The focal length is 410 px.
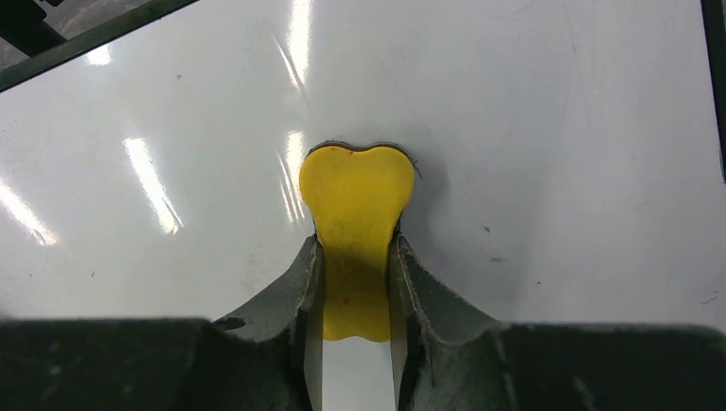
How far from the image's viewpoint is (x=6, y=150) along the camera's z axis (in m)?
0.149

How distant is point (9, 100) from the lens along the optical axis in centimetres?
14.4

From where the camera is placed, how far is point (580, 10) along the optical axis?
0.452ft

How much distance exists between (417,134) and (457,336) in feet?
0.323

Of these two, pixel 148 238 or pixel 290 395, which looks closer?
pixel 290 395

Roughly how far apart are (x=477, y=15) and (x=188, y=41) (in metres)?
0.099

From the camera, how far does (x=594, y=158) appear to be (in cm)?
15.4

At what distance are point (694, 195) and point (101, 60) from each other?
0.744 ft

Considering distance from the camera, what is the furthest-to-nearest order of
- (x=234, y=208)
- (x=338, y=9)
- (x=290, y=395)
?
(x=234, y=208)
(x=338, y=9)
(x=290, y=395)

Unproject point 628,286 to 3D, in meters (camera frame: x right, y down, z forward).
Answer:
(0.113, 0.034, 0.173)

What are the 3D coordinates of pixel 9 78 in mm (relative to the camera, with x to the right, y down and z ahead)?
(-123, -44, 141)

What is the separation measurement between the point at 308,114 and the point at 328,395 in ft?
0.408

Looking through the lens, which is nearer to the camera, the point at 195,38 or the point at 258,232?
the point at 195,38

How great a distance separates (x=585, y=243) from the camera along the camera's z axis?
0.544 ft

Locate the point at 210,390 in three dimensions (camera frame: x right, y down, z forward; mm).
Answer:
(-16, 19, 42)

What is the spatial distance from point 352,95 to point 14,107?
12.0cm

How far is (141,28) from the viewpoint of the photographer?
13.7 cm

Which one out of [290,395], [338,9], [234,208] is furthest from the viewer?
[234,208]

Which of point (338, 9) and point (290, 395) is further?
point (338, 9)

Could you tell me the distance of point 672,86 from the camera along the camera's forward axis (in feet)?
0.479

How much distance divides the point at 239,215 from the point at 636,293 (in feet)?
0.553

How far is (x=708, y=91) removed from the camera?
0.147 m

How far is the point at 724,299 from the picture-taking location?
17.5cm
